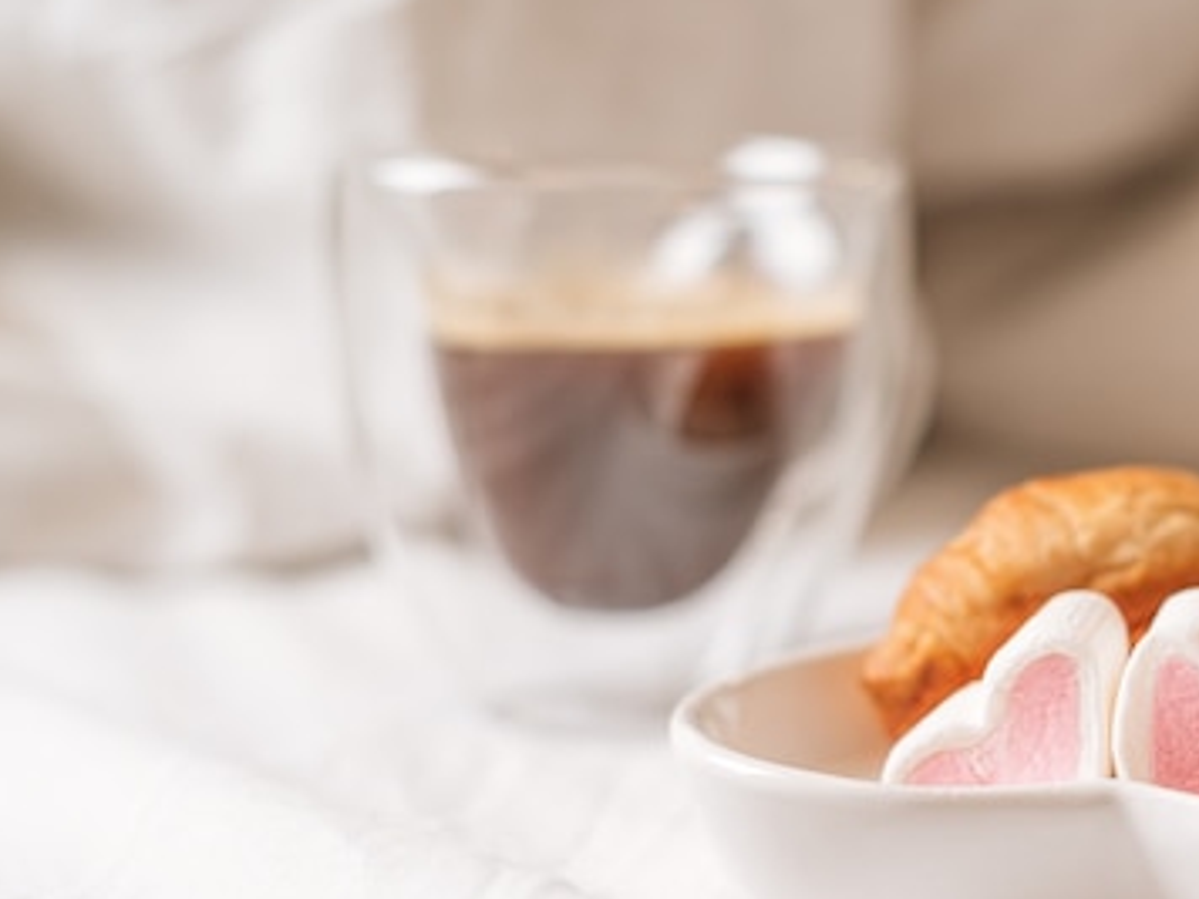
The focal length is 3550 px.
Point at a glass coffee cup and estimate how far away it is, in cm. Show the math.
Position in the image: (621, 409)
Edge pixels: (392, 570), (904, 207)
Size in pixels = sqrt((904 - 392)**2 + (570 - 207)**2) = 628 px
True size ~ 11.5 cm
Depth = focal length * true size / size in pixels = 3550 * 11.5 / 628 = 65.0 cm
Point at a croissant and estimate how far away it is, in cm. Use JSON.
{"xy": [1049, 560], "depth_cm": 51.7}
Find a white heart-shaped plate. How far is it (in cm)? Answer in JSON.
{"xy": [1160, 860], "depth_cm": 46.2}
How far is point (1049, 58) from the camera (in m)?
0.828
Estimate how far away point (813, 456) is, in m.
0.664
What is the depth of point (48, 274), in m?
0.780
